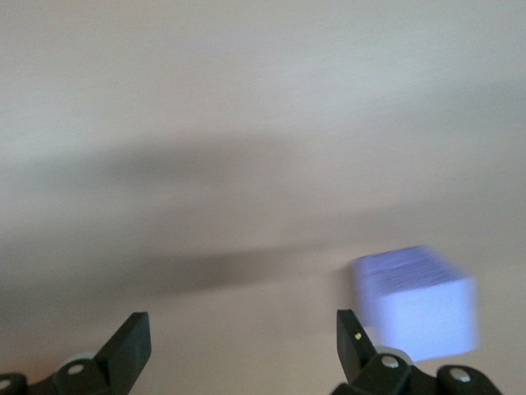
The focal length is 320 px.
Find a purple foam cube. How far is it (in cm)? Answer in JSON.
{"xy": [417, 299], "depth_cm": 21.6}
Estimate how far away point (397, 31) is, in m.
0.23
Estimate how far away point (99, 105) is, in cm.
23.4
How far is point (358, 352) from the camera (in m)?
0.12
